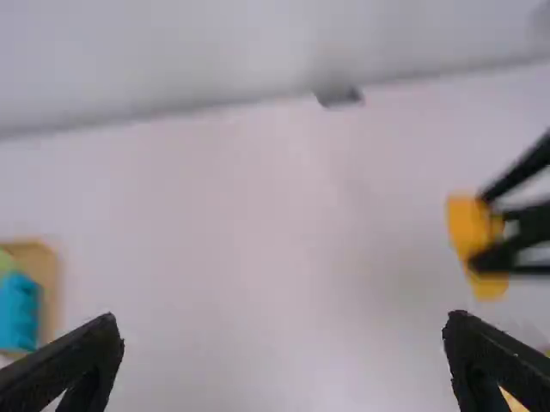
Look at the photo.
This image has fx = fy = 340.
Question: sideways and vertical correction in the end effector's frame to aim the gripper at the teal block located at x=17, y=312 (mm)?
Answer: 212 millimeters to the left / 118 millimeters down

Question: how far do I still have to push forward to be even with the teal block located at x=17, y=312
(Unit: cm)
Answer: 13.2 centimeters

